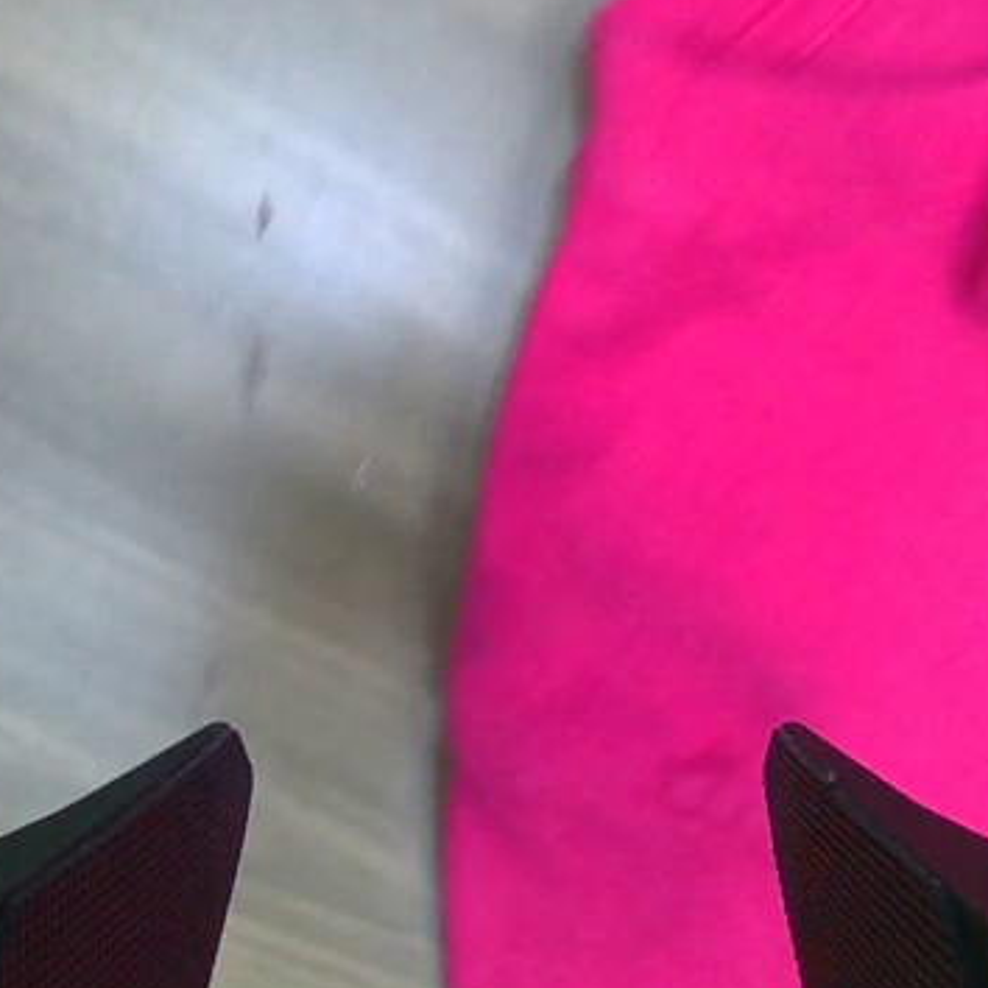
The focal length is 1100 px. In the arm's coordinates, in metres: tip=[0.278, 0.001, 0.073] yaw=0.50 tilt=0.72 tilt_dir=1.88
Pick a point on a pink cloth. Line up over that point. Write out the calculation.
Pink cloth: pixel (969, 420)
Spot straight below the gripper: (463, 644)
Error right in the picture ≈ 0.101 m
Error up in the picture ≈ 0.042 m
Picture right, in the arm's axes = (cos(yaw), sin(yaw)) = (cos(0.50), sin(0.50)) = (0.878, 0.479)
Picture up, in the arm's axes = (-sin(yaw), cos(yaw)) = (-0.479, 0.878)
Move = error right × picture right + error up × picture up = 0.101 × (0.878, 0.479) + 0.042 × (-0.479, 0.878) = (0.069, 0.085) m
Goal = tip + move = (0.278, 0.001) + (0.069, 0.085) = (0.347, 0.086) m
Distance to move = √(0.069² + 0.085²) = 0.109 m
Lined up to begin with (within 0.02 m)? 0.109 ≥ 0.02, so no
